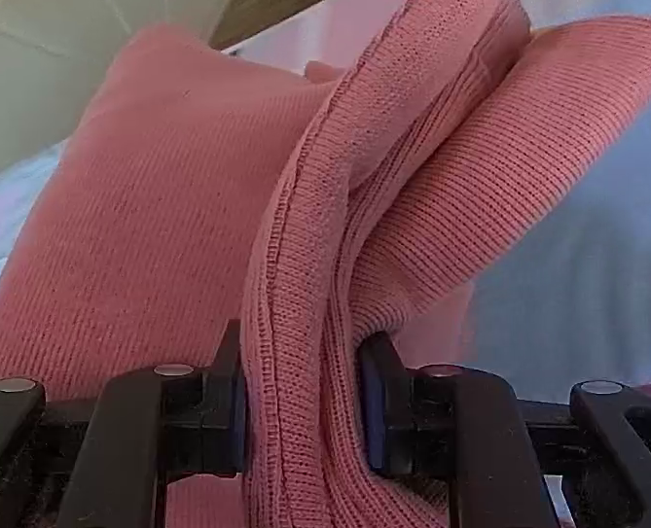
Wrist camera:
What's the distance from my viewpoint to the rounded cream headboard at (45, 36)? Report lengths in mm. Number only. 1424
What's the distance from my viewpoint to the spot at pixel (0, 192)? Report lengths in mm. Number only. 879
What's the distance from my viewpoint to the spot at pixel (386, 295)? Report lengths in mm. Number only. 125
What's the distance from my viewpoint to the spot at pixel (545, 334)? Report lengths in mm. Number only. 273
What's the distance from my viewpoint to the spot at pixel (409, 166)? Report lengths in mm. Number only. 127
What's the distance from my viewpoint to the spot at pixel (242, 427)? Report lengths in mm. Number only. 99
